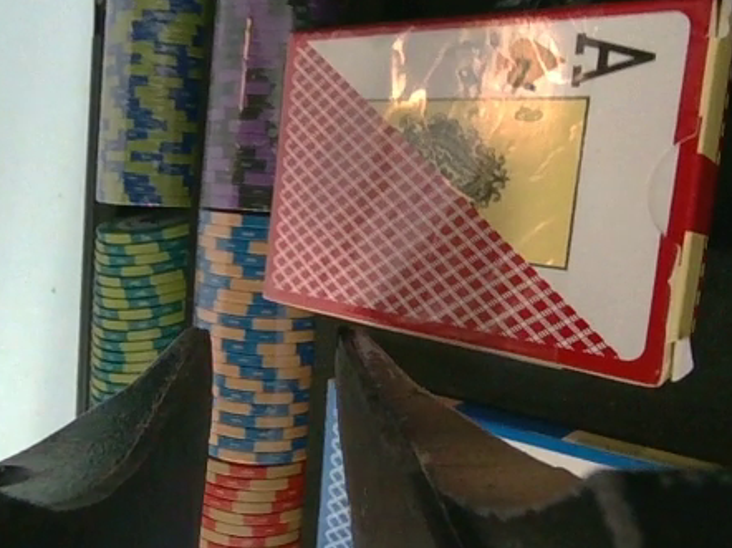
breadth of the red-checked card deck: 6 cm.
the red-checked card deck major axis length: 9 cm.
